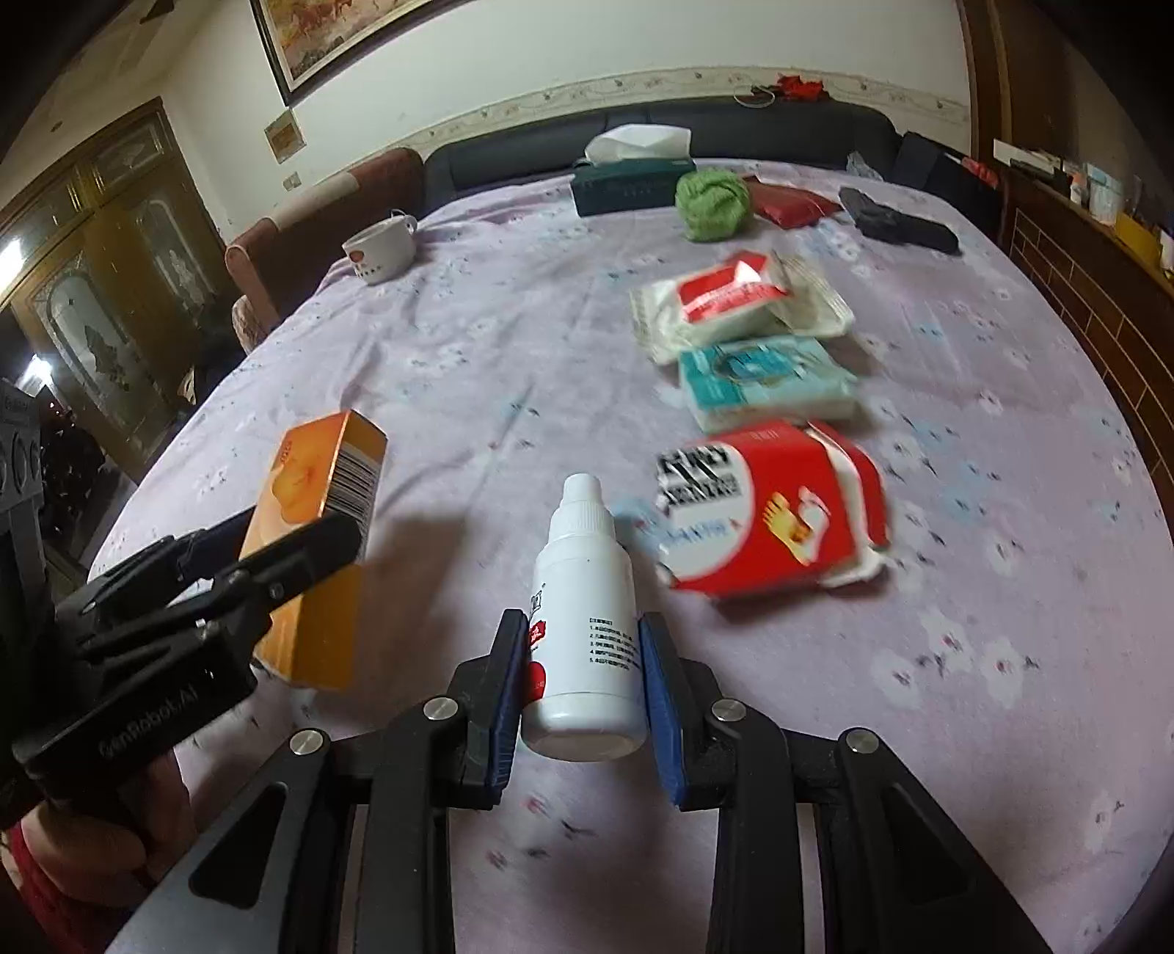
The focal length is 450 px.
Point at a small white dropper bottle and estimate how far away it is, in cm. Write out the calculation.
Pixel: (584, 617)
Opposite edges: (529, 614), (638, 622)
Apparent size = sqrt((638 - 529)^2 + (622 - 614)^2) = 109 px
Actual size ≈ 2.7 cm
Depth = focal length * actual size / apparent size = 450 * 2.7 / 109 = 11.1 cm
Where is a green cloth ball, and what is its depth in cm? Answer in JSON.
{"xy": [712, 195], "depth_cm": 31.0}
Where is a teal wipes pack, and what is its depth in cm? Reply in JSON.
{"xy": [764, 382], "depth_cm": 17.4}
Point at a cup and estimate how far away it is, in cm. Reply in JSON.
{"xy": [378, 246], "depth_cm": 42.8}
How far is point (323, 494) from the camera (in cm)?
14.0
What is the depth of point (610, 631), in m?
0.103
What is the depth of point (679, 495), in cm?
14.1
